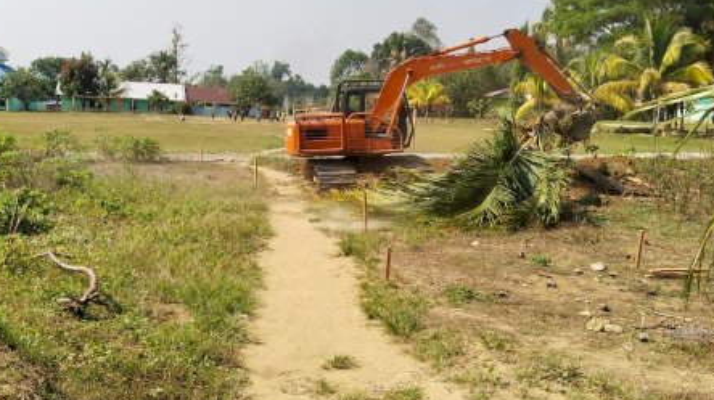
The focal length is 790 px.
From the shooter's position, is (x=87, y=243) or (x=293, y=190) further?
(x=293, y=190)

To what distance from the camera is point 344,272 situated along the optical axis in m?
11.2

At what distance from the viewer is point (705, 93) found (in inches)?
130

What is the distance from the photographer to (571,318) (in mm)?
8833

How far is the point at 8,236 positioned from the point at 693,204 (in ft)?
41.7

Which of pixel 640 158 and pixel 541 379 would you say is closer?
pixel 541 379

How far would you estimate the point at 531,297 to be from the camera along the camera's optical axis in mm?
9774

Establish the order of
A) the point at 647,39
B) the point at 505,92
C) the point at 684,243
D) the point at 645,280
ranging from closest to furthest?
the point at 645,280, the point at 684,243, the point at 647,39, the point at 505,92

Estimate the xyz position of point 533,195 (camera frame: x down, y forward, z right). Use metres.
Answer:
(-0.08, 13.85, 3.06)

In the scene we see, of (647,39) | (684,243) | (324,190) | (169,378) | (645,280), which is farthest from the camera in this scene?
(647,39)

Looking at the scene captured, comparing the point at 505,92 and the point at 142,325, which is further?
the point at 505,92

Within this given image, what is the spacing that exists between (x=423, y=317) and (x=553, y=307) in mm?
1629

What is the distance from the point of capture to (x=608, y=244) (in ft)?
41.9

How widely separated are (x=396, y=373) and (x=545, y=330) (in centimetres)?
196

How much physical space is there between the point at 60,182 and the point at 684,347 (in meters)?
13.2

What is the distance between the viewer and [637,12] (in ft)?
141

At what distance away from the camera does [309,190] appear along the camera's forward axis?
62.7ft

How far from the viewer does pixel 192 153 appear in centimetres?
2965

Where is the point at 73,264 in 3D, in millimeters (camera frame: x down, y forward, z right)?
(804, 9814, -3548)

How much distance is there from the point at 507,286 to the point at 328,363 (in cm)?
346

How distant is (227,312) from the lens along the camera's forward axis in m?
8.69

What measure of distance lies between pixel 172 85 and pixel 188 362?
246 ft

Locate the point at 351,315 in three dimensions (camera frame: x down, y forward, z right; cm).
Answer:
(135, 920, -7)
